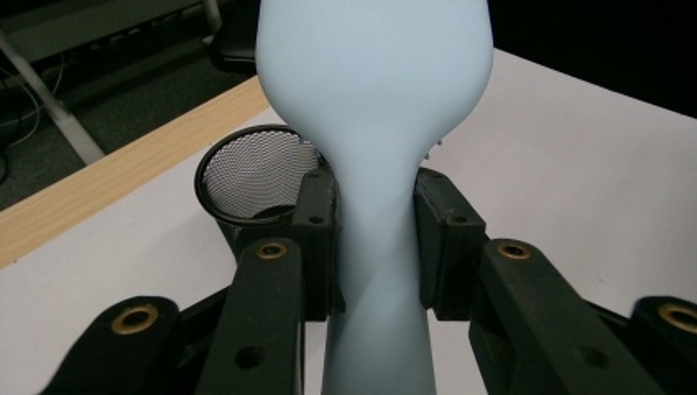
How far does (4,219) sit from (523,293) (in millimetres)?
486

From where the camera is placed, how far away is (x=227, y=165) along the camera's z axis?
0.868ft

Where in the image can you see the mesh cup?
[250,176]

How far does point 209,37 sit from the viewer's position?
1.802m

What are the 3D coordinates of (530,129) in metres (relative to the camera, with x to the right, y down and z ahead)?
(0.209, -0.079, 0.408)

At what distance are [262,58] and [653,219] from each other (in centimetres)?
38.8

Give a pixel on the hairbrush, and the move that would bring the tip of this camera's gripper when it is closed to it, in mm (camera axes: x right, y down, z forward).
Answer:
(378,165), offset (-2, -11, -16)

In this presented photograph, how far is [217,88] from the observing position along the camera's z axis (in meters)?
1.580

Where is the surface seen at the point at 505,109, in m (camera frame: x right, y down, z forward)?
(0.189, -0.107, 0.429)

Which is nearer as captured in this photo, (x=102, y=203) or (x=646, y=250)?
(x=646, y=250)

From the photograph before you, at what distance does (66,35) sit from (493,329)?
1.708 m

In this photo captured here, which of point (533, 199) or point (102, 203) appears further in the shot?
point (102, 203)

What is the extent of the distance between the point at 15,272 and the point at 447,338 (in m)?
0.361

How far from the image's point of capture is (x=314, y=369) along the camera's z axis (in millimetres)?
250

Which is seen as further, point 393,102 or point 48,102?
point 48,102

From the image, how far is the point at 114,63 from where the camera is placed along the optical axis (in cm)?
170.4

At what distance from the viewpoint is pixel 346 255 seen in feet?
0.320

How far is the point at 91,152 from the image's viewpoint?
127.0 cm

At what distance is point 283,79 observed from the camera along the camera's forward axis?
94mm
